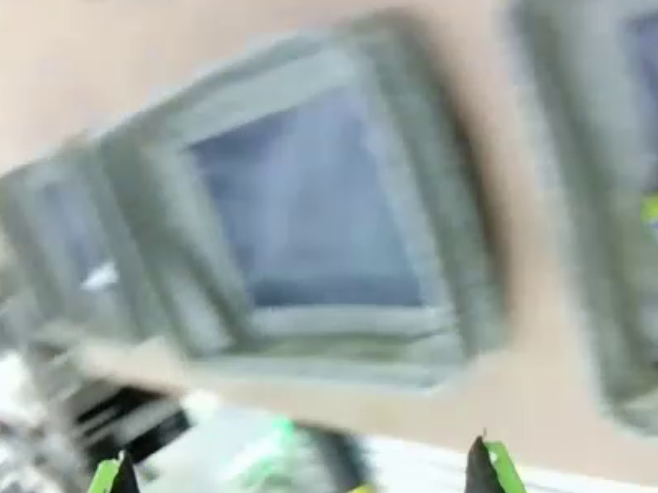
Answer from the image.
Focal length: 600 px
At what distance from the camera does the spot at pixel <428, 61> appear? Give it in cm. About 34.7 cm
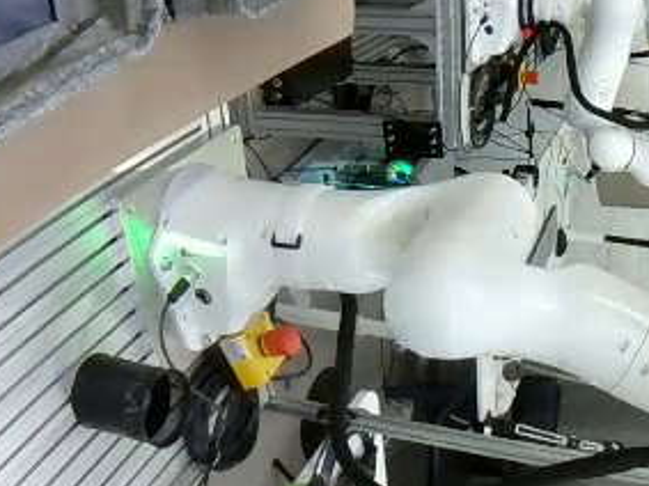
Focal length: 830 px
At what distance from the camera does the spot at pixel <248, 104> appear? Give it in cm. About 227.3 cm
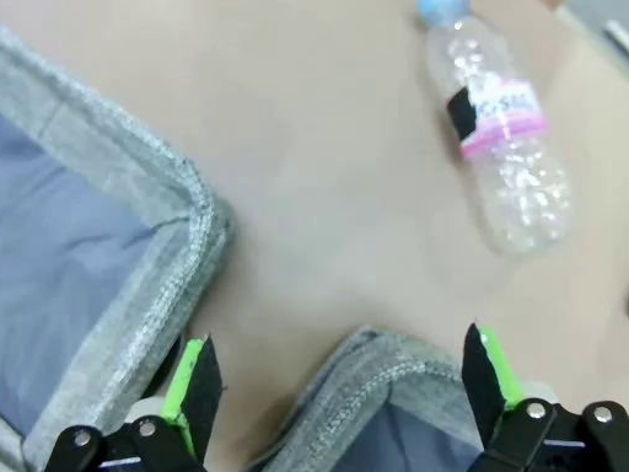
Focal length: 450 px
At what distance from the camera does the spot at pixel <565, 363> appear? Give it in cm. About 26.1 cm
